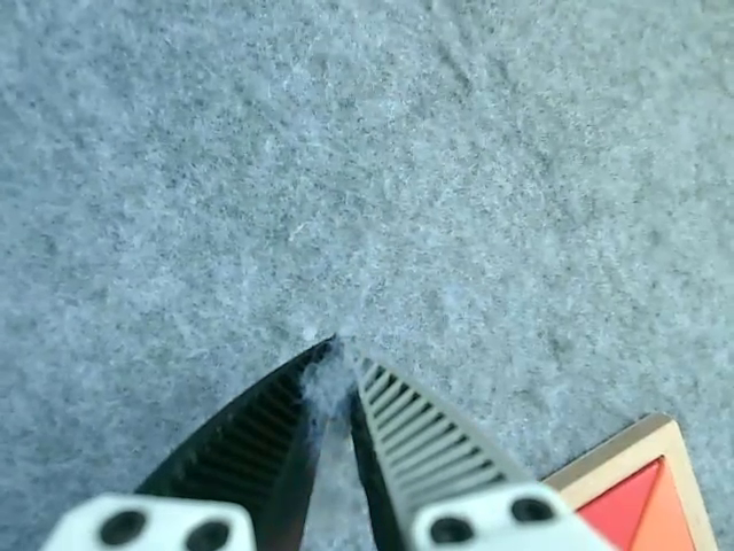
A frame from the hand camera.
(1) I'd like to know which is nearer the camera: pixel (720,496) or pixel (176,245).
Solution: It's pixel (176,245).
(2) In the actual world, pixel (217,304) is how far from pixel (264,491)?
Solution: approx 71 millimetres
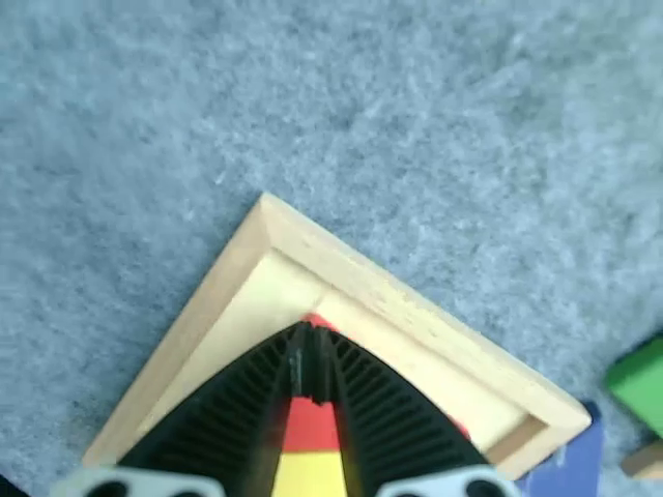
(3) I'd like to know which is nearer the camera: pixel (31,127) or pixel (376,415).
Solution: It's pixel (376,415).
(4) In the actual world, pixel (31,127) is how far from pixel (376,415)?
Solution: approx 110 millimetres
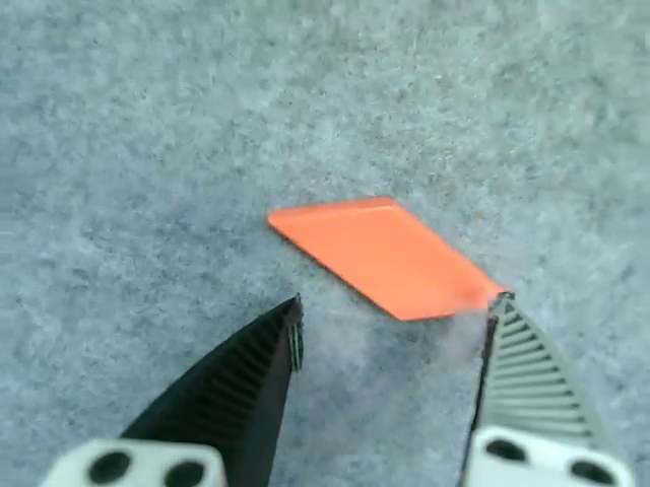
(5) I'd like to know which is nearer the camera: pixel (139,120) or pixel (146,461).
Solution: It's pixel (146,461).
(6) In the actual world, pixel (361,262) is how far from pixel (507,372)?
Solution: approx 49 millimetres
